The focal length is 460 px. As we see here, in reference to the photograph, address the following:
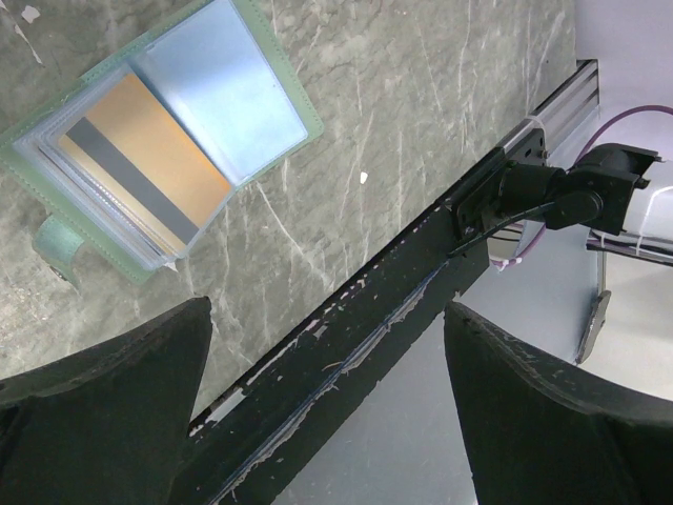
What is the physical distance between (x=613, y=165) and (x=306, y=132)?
0.317m

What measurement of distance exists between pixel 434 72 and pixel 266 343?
0.941 ft

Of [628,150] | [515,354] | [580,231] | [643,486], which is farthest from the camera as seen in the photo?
[580,231]

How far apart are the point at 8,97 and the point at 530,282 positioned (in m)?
0.638

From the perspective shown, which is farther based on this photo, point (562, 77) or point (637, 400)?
point (562, 77)

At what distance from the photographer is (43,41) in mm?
221

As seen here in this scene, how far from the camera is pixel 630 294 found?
1037mm

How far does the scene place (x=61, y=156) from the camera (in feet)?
0.718

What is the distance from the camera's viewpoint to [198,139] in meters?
0.269

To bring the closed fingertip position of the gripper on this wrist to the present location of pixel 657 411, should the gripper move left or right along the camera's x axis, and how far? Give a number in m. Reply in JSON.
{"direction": "right", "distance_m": 0.047}

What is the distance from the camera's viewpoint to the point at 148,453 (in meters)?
0.103

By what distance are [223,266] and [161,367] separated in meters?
0.209

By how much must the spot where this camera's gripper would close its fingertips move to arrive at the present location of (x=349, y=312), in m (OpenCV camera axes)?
(0.016, 0.036, 0.261)

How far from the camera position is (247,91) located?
26.9cm

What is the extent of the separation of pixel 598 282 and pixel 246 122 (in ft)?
2.769

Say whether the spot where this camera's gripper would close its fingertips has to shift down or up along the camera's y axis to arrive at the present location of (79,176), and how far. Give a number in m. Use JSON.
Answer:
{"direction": "up", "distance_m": 0.056}

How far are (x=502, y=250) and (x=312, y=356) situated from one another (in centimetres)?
30.9

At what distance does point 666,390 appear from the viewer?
44.79 inches

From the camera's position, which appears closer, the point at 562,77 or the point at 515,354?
the point at 515,354

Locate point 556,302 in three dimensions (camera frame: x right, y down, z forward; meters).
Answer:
(0.368, 0.083, 0.749)

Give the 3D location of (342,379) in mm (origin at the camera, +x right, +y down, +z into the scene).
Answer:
(5, 116, 416)

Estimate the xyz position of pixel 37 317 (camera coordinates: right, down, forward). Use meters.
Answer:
(-0.161, 0.035, 0.245)

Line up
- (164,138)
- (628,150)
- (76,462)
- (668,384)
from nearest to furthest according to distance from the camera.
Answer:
(76,462) < (164,138) < (628,150) < (668,384)

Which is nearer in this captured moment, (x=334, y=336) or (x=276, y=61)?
(x=276, y=61)

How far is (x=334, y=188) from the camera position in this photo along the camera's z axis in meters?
0.368

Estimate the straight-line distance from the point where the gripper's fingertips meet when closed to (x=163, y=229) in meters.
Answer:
0.148

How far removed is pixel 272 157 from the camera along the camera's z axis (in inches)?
11.65
